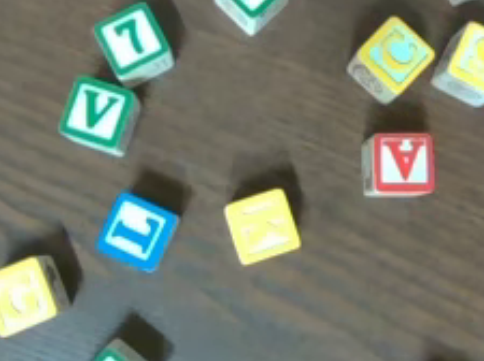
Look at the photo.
Q1. How wide does the yellow-topped cube near <263, 226> measure?
Options: 3.0 cm | 1.8 cm
A1. 3.0 cm

